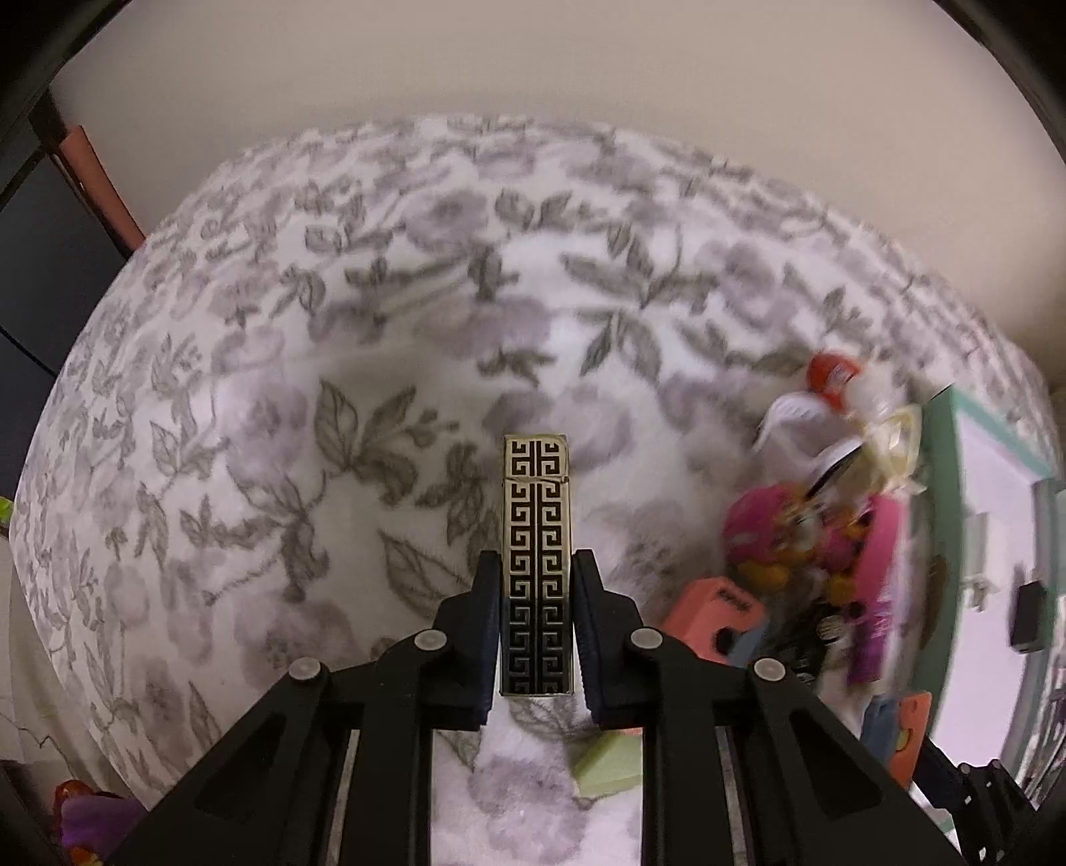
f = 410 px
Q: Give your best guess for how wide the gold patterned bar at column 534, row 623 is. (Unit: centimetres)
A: Maybe 1.9 cm.
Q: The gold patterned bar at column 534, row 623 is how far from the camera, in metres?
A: Somewhere near 0.107 m.
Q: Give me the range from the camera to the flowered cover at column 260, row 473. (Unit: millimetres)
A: It's about 183 mm away.
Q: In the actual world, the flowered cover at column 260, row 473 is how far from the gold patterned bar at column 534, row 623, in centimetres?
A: Looks like 16.7 cm.
